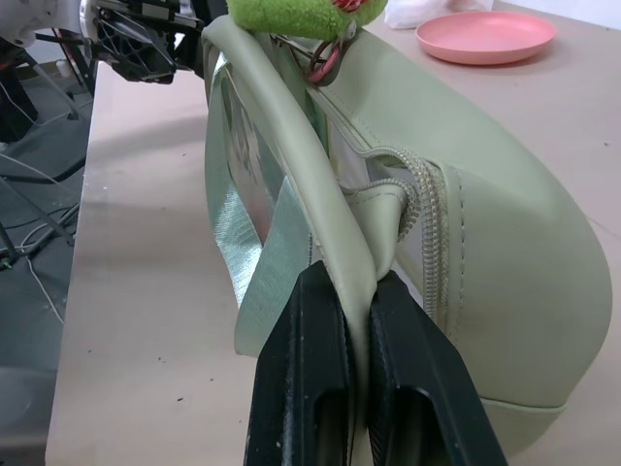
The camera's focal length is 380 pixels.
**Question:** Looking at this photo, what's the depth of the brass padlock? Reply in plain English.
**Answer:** I can't find the brass padlock in this picture.

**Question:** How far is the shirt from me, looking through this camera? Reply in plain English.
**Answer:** I can't spot any shirt.

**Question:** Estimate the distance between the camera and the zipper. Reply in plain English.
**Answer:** The depth at the zipper is 3.2 inches.

